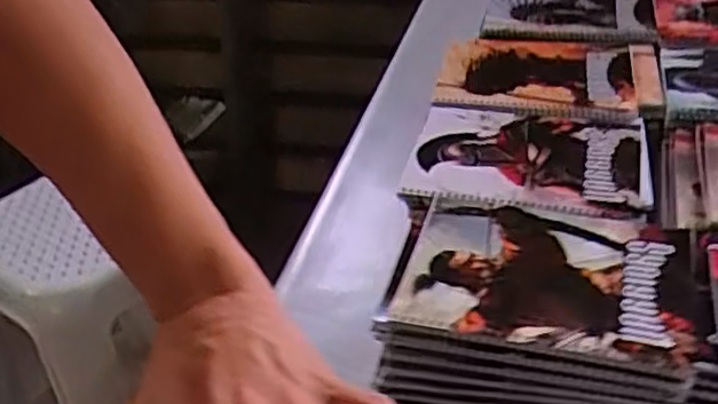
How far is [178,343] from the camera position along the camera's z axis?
343 mm

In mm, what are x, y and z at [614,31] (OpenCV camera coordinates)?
(287, -192, 881)

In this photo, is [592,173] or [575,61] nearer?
[592,173]

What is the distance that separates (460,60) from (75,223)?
625 mm

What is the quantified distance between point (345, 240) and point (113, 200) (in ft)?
1.663

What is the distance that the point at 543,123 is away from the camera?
0.729 meters

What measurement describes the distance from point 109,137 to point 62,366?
0.887 meters

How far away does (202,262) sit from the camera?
13.67 inches

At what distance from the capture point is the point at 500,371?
525 millimetres

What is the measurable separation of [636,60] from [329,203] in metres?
0.367

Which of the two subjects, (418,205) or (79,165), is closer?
(79,165)

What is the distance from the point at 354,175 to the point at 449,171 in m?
0.224

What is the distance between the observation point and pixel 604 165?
0.672m

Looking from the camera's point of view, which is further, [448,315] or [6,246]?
[6,246]

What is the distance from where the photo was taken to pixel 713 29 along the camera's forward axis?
0.855 meters

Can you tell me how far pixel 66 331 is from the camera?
1132 millimetres

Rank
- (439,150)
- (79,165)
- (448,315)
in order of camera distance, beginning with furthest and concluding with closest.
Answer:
(439,150)
(448,315)
(79,165)

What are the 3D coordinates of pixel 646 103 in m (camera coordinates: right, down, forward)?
(0.277, -0.095, 0.754)

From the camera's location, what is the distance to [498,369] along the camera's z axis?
20.60 inches

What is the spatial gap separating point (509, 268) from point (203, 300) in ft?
0.934

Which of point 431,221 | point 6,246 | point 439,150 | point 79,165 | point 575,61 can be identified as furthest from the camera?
point 6,246

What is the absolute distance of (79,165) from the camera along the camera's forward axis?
33.7cm

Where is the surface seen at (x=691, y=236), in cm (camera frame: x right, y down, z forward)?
(25.3, 2.6, 59.3)
